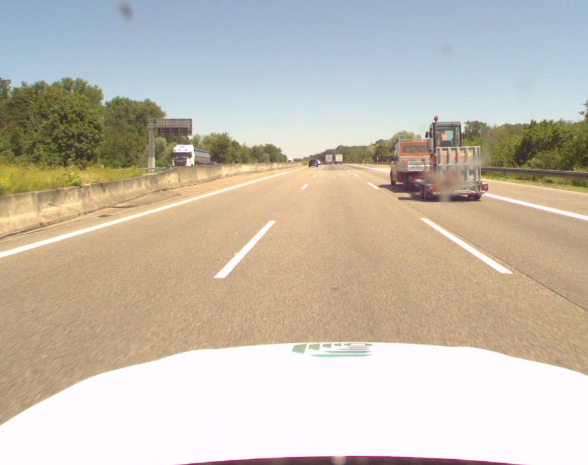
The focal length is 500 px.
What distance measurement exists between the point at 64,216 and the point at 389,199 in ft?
33.7

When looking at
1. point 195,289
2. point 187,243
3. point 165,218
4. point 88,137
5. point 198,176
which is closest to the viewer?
point 195,289

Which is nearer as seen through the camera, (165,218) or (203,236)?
(203,236)

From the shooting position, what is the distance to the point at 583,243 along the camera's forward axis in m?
8.34

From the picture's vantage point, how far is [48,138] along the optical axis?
61.0 meters

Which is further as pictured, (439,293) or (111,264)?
(111,264)

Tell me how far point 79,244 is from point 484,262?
7.00m

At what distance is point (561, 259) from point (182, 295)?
526 centimetres

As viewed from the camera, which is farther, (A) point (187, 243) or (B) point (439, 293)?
(A) point (187, 243)

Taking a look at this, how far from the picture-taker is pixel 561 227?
33.0 feet

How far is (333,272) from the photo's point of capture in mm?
6635

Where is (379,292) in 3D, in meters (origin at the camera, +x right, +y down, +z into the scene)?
(0.97, 0.64, 5.60)

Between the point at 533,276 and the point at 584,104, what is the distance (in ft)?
109

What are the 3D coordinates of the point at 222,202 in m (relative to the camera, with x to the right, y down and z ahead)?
(-2.50, -1.12, 18.01)

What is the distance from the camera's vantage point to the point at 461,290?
18.6 ft

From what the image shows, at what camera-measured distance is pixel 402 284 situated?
19.8 ft

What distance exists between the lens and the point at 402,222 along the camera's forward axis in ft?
37.6

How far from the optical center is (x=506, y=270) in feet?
21.3

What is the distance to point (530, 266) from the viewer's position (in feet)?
21.9

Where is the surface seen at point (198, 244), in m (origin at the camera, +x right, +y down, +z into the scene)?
(-1.69, 0.18, 9.22)

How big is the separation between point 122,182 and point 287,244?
41.5 ft

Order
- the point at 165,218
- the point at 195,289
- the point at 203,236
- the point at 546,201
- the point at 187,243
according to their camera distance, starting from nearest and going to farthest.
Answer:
1. the point at 195,289
2. the point at 187,243
3. the point at 203,236
4. the point at 165,218
5. the point at 546,201

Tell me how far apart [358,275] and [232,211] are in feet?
29.0
